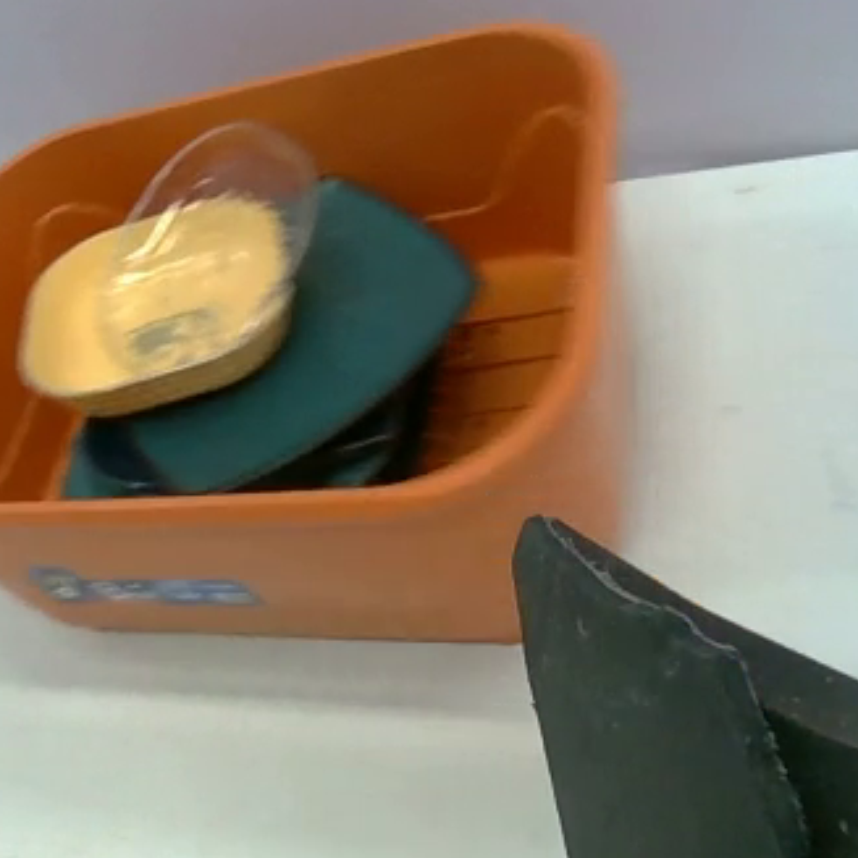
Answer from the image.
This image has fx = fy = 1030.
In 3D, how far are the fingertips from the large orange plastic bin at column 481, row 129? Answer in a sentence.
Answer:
I'd put it at 17.3 inches.
